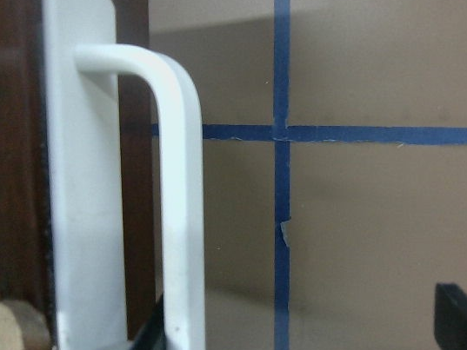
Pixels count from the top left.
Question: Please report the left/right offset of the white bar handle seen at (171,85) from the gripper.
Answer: Left by 4.1 cm.

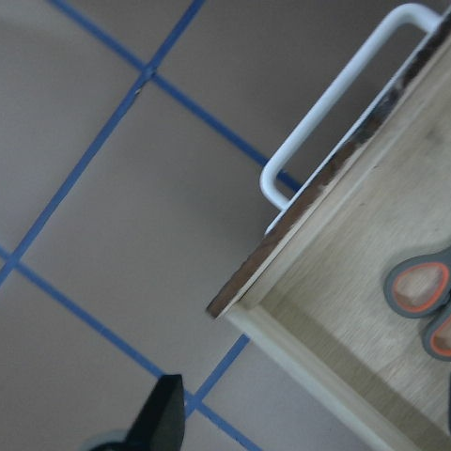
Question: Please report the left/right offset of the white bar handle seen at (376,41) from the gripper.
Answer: Right by 5.3 cm.

